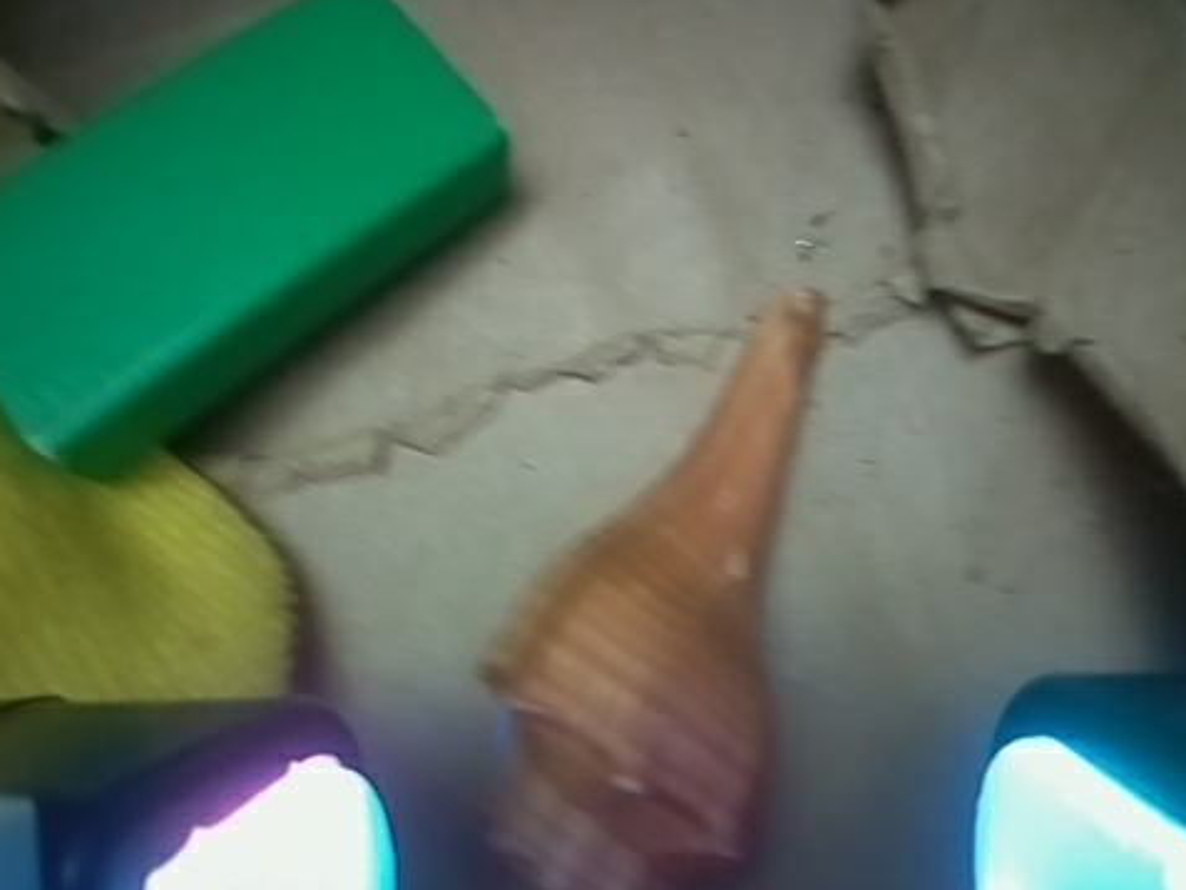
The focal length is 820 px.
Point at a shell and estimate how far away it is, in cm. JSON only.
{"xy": [627, 677], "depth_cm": 7.9}
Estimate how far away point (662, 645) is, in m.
0.08
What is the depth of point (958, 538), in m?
0.11
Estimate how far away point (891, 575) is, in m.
0.11
